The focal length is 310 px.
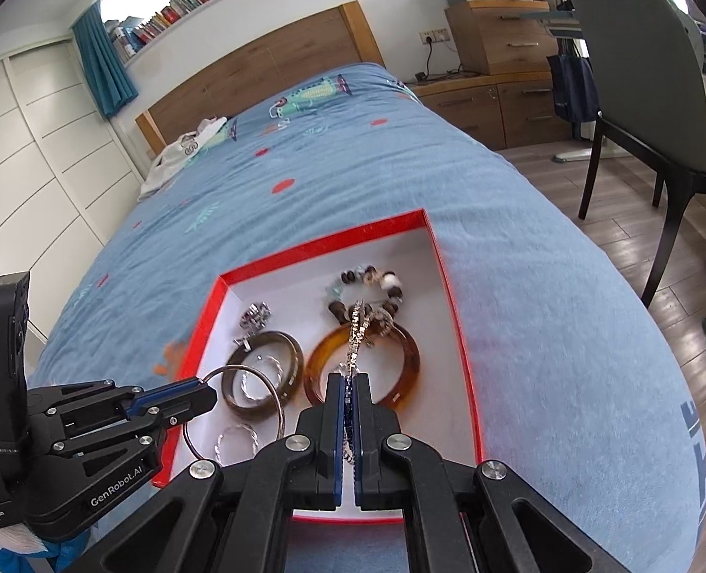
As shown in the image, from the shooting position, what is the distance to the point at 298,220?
0.372m

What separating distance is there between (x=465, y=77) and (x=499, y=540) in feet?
5.581

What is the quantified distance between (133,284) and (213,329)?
35.9cm

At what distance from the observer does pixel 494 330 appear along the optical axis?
176 millimetres

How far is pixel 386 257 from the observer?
0.822 ft

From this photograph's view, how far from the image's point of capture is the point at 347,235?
24.6 cm

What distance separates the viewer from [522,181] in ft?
1.052

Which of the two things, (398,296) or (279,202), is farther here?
(279,202)

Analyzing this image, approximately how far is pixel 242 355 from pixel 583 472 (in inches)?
9.94

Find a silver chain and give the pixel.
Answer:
(356, 332)

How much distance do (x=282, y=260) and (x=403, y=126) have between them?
0.464 metres

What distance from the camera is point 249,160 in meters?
0.769

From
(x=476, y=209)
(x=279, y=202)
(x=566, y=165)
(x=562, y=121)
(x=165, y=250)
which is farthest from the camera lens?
(x=562, y=121)

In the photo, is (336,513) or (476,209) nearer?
(336,513)

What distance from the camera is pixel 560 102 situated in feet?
3.214

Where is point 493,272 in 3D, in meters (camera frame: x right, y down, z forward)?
(0.103, -0.011, 0.209)

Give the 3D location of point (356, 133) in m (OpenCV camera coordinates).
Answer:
(0.009, -0.335, 0.613)

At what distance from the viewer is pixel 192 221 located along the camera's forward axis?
58.2cm
